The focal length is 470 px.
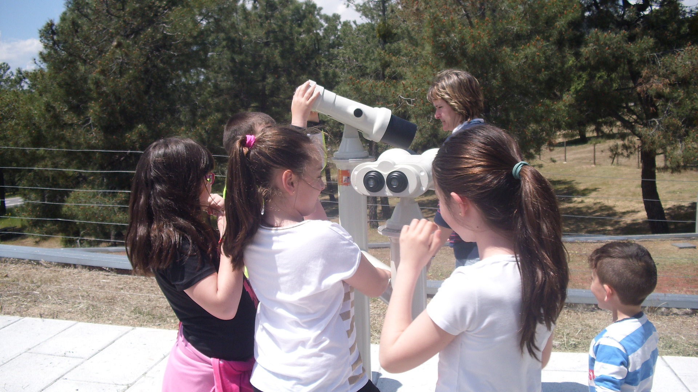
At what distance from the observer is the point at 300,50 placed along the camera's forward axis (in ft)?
36.5

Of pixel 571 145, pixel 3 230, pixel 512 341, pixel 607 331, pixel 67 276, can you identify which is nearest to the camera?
pixel 512 341

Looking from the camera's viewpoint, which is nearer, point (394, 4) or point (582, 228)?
point (582, 228)

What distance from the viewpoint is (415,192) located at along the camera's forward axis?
51.7 inches

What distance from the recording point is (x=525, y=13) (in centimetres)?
808

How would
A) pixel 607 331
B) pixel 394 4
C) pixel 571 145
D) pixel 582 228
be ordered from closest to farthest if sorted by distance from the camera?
pixel 607 331 → pixel 582 228 → pixel 394 4 → pixel 571 145

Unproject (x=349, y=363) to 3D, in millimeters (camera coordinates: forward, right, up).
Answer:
(1157, 1, -413)

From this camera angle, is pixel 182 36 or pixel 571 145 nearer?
pixel 182 36

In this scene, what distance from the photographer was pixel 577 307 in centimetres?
294

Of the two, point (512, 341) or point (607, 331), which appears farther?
point (607, 331)

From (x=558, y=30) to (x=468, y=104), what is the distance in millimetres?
7257

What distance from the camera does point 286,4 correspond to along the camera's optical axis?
39.2 feet

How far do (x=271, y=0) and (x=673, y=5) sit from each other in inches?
336

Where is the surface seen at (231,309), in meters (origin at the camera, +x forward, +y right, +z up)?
(1.22, -0.31, -0.29)

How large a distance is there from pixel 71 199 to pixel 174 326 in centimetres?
655

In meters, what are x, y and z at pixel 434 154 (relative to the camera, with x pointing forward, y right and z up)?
(1.39, 0.25, 0.12)

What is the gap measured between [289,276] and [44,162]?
1026 centimetres

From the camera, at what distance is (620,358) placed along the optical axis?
137 cm

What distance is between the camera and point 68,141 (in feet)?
29.0

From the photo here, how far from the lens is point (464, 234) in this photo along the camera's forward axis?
107 cm

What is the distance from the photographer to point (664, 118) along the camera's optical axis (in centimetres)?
761

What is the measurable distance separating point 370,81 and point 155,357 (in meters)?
7.13

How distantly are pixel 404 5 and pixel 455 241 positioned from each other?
31.0 feet
